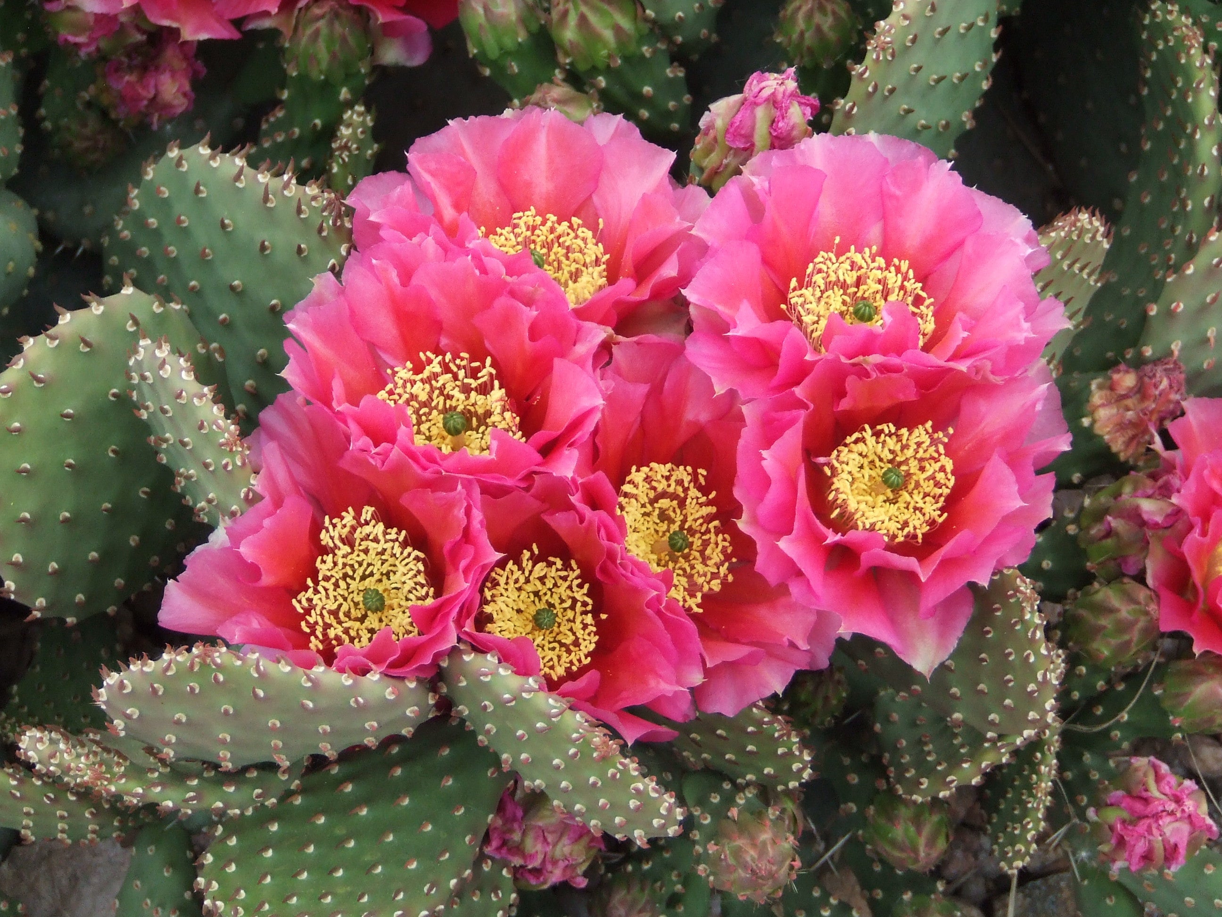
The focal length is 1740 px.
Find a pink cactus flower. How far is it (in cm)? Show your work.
Pixel: (864, 267)
Edges: (703, 267), (1040, 267)
Span in the image = 1040 − 703 = 337 px
Real span ≈ 7.8 cm
Distance from the camera = focal length × real span / span in the image = 1740 × 7.8 / 337 = 40.3 cm
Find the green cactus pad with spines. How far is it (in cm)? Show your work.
Pixel: (253, 707)
Edges: (99, 702), (426, 712)
Span in the image = √((426 − 99)² + (712 − 702)²) = 327 px
Real span ≈ 7.1 cm
Distance from the camera = focal length × real span / span in the image = 1740 × 7.1 / 327 = 37.8 cm
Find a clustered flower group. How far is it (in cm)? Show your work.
Pixel: (644, 420)
Edges: (192, 555), (1060, 323)
Span in the image = √((1060 − 192)² + (555 − 323)²) = 898 px
Real span ≈ 20.8 cm
Distance from the camera = focal length × real span / span in the image = 1740 × 20.8 / 898 = 40.3 cm
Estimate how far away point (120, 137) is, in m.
0.58
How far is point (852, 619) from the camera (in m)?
0.39
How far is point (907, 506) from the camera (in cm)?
40.2
